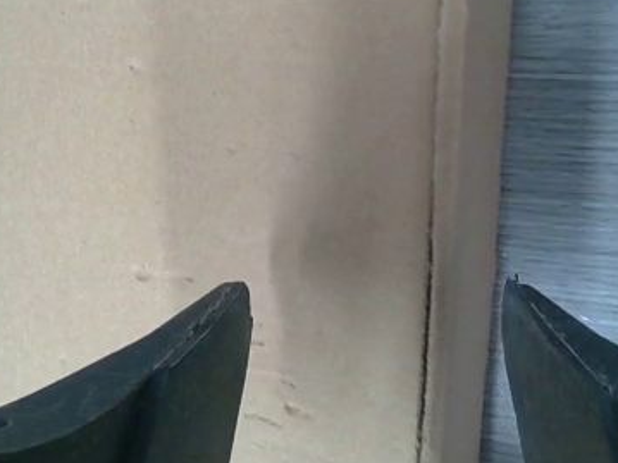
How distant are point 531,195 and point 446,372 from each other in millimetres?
68

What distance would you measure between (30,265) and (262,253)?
0.077m

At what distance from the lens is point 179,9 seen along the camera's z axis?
0.532 ft

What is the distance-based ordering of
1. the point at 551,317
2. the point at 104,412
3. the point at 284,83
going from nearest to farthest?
1. the point at 104,412
2. the point at 551,317
3. the point at 284,83

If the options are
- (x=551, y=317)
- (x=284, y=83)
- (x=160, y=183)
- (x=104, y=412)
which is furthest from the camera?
(x=160, y=183)

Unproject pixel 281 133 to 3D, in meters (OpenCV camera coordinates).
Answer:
(-0.006, -0.023, 0.158)

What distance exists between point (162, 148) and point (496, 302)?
0.112 metres

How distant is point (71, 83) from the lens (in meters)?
0.181

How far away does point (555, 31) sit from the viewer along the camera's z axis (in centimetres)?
18.3

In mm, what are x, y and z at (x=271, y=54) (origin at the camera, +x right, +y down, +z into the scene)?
(-8, -40, 154)

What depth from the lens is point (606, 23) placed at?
0.177 meters

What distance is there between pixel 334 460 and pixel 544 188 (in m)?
0.098

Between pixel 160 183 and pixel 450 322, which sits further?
pixel 160 183

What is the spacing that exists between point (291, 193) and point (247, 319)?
0.031 metres

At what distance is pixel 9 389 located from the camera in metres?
0.219

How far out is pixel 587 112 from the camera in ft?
0.606

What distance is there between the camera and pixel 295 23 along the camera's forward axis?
150 mm

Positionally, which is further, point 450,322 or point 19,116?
point 19,116

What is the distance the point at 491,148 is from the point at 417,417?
0.241ft

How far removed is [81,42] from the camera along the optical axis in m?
0.176

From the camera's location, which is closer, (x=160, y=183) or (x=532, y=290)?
(x=532, y=290)

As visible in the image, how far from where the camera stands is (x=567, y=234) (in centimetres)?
19.6

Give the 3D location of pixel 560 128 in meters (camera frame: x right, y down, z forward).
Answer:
(0.073, -0.030, 0.189)
